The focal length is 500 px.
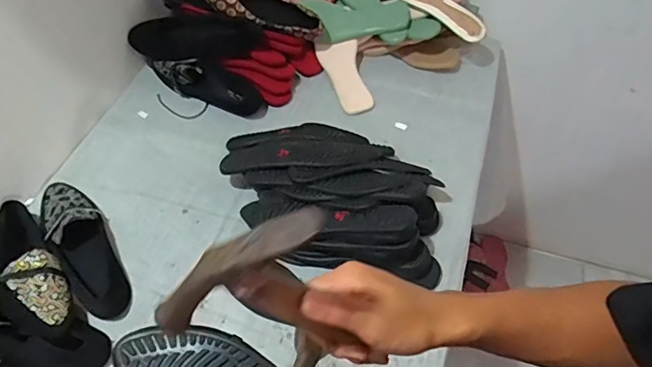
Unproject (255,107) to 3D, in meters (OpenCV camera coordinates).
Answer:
(-0.133, -0.144, 0.943)

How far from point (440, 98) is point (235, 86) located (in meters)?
0.391

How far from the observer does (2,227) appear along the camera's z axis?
73.1 centimetres

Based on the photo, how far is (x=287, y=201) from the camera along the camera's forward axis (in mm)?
734

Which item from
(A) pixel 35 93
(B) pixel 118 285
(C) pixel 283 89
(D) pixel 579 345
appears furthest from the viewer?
(C) pixel 283 89

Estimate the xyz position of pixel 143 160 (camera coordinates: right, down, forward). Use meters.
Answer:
(-0.320, -0.040, 0.876)

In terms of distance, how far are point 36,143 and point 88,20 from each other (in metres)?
0.237

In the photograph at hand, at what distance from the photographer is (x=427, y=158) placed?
86.4cm

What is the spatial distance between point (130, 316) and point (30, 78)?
0.413 metres

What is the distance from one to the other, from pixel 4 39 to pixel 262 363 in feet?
2.029

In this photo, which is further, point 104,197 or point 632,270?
point 632,270

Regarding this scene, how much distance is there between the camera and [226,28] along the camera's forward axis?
0.952 metres

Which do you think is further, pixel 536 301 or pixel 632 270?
pixel 632 270

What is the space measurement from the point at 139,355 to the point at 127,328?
26.1 cm

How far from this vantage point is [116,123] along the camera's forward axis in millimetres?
918

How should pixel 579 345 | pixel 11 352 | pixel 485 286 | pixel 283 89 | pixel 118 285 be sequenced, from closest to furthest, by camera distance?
pixel 579 345
pixel 11 352
pixel 118 285
pixel 283 89
pixel 485 286

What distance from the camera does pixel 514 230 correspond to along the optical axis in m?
1.561

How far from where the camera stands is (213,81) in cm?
94.8

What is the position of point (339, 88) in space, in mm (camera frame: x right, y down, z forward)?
(25, -184, 963)

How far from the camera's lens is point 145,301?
71.3cm

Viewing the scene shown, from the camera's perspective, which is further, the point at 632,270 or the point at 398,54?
the point at 632,270

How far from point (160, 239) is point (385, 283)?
517 millimetres

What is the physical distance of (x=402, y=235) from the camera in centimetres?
64.7
